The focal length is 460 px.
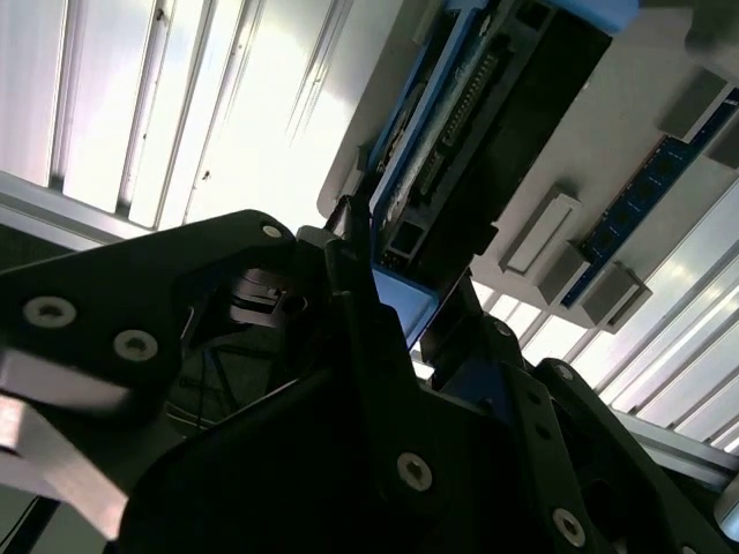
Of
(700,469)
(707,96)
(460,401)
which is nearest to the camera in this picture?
(460,401)

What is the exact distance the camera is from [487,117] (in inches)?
3.90

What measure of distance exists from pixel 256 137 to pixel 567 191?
0.588 ft

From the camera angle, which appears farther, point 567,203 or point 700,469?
point 700,469

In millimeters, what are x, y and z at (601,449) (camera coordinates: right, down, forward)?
(50, 37, 97)

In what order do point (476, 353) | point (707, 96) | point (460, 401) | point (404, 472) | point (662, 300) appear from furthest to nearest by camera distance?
point (662, 300), point (707, 96), point (476, 353), point (460, 401), point (404, 472)

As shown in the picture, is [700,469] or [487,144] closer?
[487,144]

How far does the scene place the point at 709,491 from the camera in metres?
0.406

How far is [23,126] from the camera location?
0.840 feet

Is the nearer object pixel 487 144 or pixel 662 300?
pixel 487 144

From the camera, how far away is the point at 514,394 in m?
0.092

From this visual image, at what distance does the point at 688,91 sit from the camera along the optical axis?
0.231 m

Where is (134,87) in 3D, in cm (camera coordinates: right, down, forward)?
(-12.6, -10.2, 24.5)

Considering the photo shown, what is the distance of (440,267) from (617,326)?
0.216 m

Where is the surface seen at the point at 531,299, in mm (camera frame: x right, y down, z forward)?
(107, 16, 299)

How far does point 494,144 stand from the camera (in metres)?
0.101

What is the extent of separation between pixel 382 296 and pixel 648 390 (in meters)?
0.324

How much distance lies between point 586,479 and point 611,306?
0.687 feet

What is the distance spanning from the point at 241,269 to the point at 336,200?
0.177m

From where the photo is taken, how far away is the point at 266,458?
6.5 centimetres

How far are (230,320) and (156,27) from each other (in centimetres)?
20.3

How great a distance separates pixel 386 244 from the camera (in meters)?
0.115

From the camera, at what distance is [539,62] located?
9.4 cm
